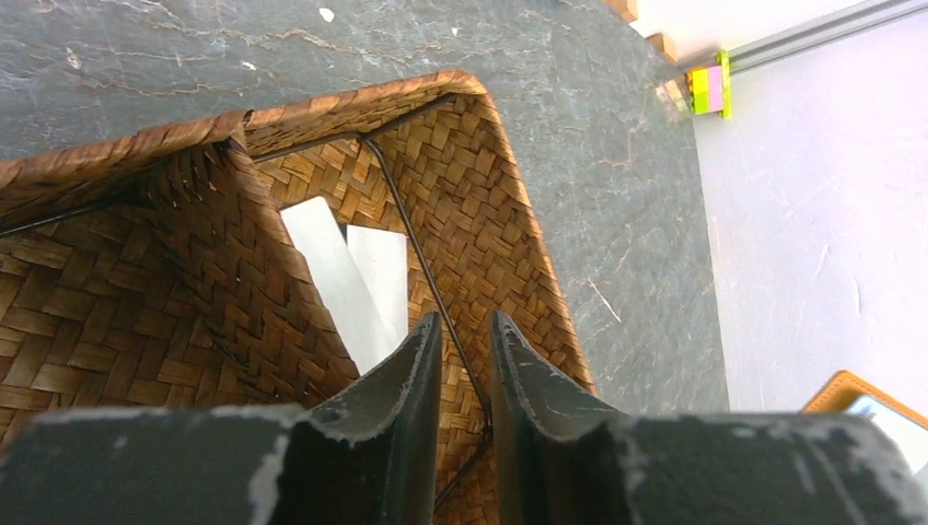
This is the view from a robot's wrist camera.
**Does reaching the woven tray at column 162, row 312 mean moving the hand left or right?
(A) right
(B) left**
(B) left

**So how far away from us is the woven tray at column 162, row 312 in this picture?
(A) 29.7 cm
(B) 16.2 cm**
(B) 16.2 cm

